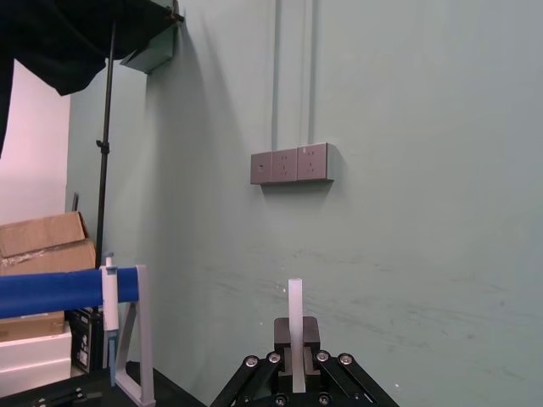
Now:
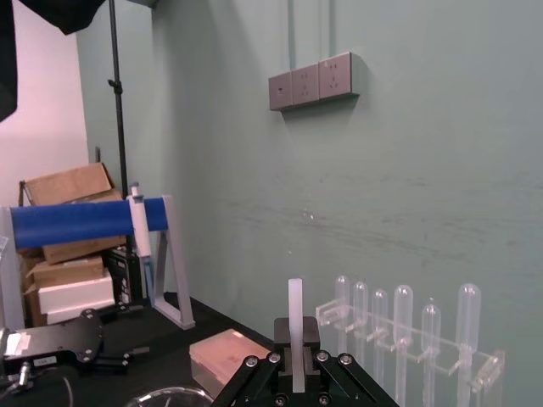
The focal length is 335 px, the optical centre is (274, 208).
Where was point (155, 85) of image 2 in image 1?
[143, 143]
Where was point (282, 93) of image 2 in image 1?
[263, 170]
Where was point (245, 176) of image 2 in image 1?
[222, 243]
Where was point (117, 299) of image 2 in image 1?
[74, 358]
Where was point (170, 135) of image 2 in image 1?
[151, 192]
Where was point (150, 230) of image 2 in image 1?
[120, 301]
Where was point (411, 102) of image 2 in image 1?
[379, 193]
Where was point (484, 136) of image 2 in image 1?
[444, 233]
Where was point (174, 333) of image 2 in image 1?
out of view
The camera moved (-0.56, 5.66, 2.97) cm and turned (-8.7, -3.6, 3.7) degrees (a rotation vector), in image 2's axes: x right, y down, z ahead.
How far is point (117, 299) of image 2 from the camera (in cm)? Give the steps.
In image 1: (74, 358)
Lens distortion: small
Without the rotation = (74, 358) rotated by (8.7, 3.6, -3.7) degrees = (119, 307)
Parallax in y = 307 - 299 = 8 px, too small to triangulate
Depth by eye ≈ 177.0 cm
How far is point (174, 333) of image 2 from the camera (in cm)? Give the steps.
In image 1: out of view, so can't triangulate
Depth by eye ≈ 67.1 cm
